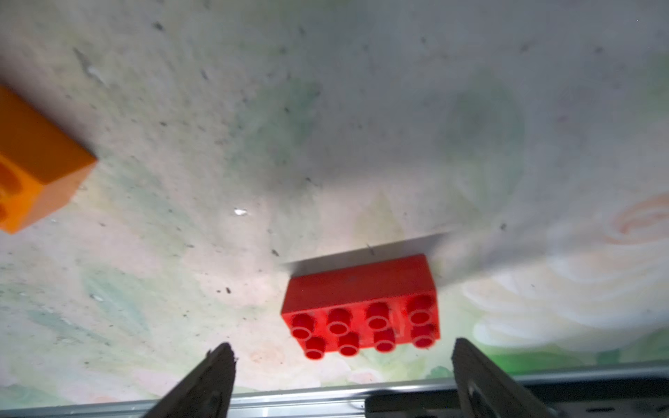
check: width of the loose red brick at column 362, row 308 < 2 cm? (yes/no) No.
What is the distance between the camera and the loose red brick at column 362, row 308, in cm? Approximately 9.4 cm.
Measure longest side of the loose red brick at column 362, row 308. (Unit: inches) Approximately 2.4 in.
